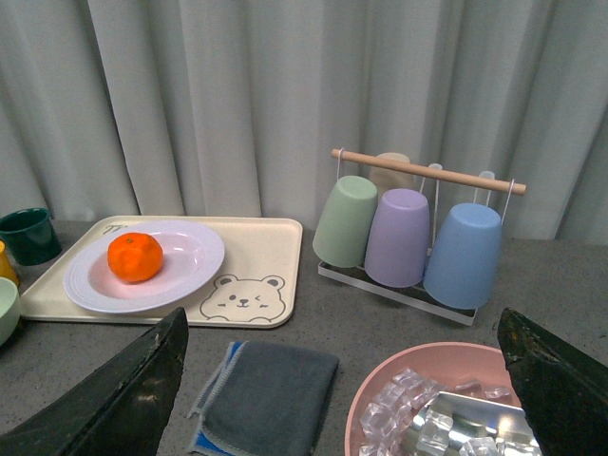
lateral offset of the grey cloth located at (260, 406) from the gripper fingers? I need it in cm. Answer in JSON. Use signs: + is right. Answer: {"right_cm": -5.2}
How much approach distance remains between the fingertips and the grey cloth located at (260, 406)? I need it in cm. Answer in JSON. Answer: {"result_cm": 16.0}
